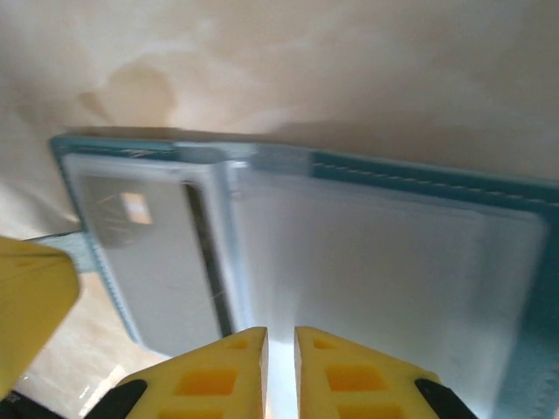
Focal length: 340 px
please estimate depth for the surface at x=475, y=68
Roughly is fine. 6 centimeters
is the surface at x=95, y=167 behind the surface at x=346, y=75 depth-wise Yep
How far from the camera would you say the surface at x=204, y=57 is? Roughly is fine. 9 centimeters
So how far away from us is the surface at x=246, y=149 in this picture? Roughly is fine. 9 centimeters
